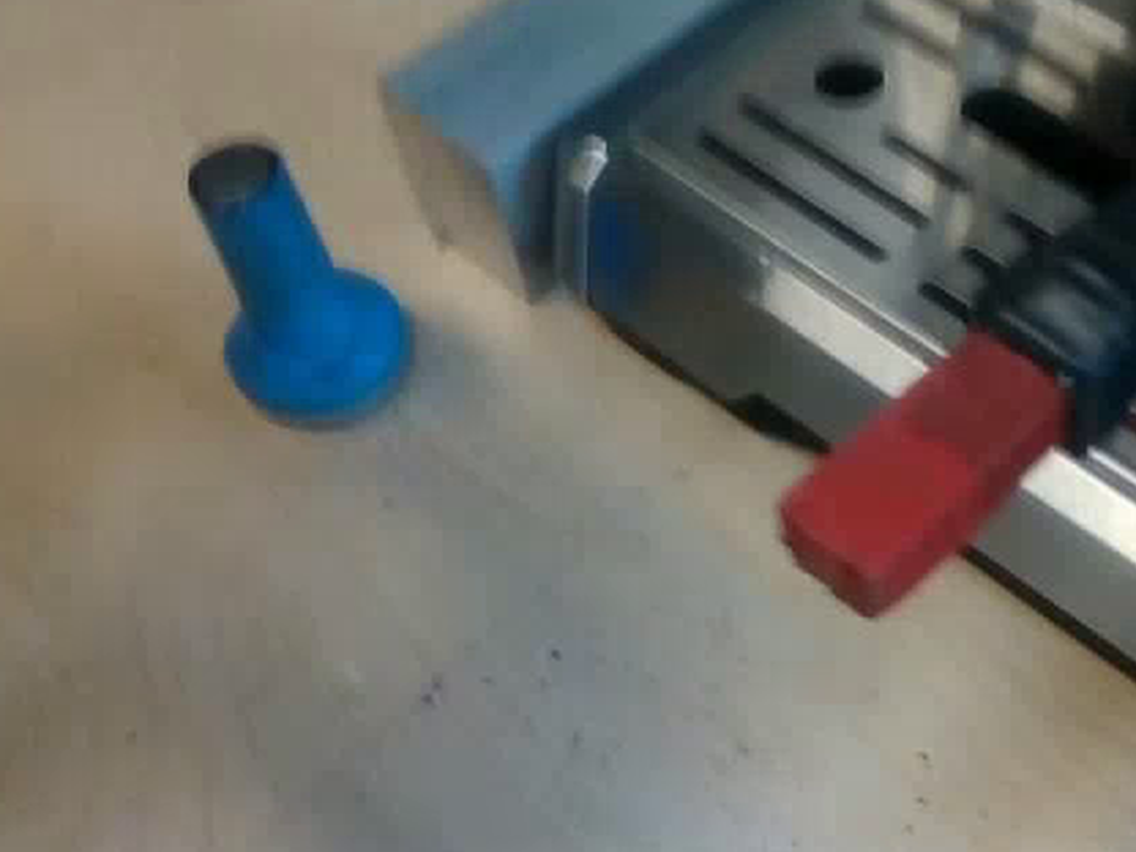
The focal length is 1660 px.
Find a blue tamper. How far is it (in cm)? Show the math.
Pixel: (288, 290)
Opposite edges: (188, 183), (373, 413)
Span in pixels = √((373 - 188)² + (413 - 183)²) = 295 px
Actual span ≈ 7.8 cm
Distance = focal length · actual span / span in pixels = 1660 · 7.8 / 295 = 43.9 cm
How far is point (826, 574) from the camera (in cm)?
26.4
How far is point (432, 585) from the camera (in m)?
0.45
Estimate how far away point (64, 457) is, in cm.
47.6
